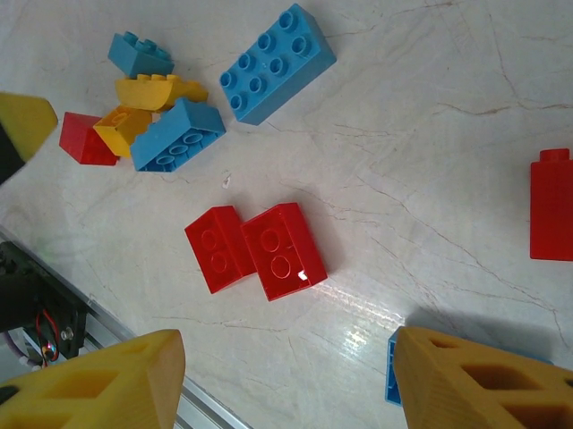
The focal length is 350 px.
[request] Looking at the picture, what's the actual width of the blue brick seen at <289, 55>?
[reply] 3.4 centimeters.
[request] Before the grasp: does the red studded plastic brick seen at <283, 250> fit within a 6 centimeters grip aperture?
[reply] Yes.
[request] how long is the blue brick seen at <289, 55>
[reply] 6.4 centimeters.
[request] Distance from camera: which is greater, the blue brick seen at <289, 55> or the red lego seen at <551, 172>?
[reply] The blue brick.
